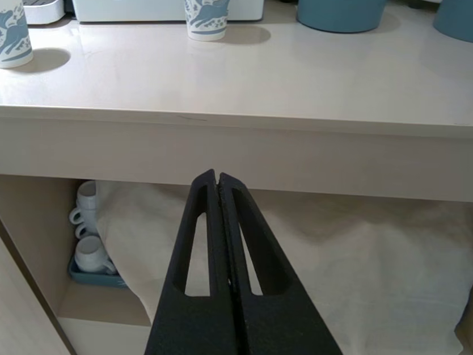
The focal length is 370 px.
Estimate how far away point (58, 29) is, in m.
0.55
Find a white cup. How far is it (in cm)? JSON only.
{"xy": [92, 260], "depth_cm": 76.4}
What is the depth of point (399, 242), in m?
0.62
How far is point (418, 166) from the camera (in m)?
0.39
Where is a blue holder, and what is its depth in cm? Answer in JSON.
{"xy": [337, 12], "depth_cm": 49.6}
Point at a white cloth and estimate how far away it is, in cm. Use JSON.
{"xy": [380, 251], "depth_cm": 62.8}
